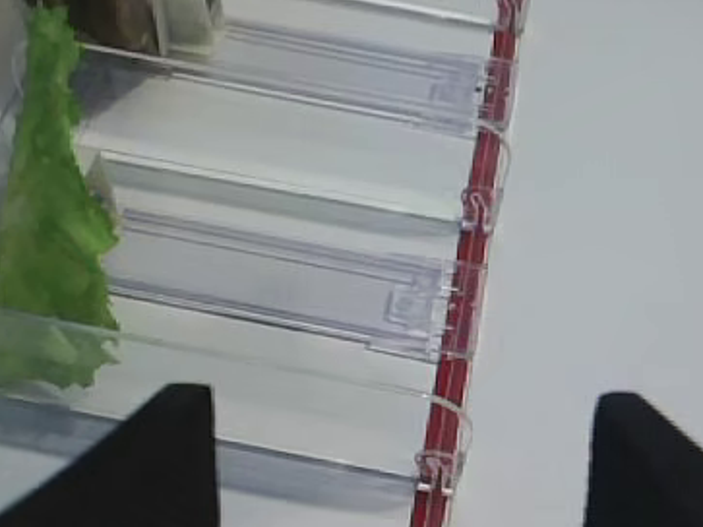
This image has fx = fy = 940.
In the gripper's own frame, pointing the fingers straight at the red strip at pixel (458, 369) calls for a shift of 16 mm to the right and 92 mm down.
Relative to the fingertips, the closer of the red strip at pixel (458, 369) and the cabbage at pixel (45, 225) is the cabbage.
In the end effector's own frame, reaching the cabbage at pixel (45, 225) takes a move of 101 mm to the left, 24 mm down and 141 mm forward.
